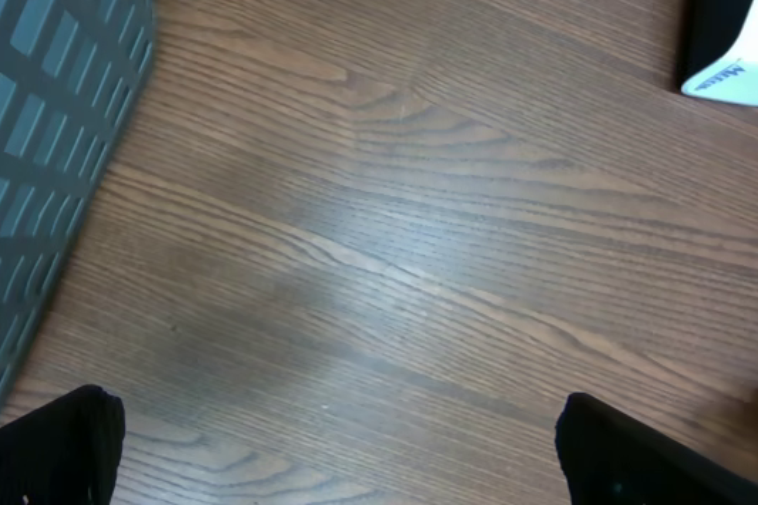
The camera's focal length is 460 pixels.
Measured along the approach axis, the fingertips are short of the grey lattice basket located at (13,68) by 10.8 cm.
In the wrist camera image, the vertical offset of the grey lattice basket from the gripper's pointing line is 5.8 cm up.
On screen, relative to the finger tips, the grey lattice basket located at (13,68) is higher.
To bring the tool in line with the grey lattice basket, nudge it left.
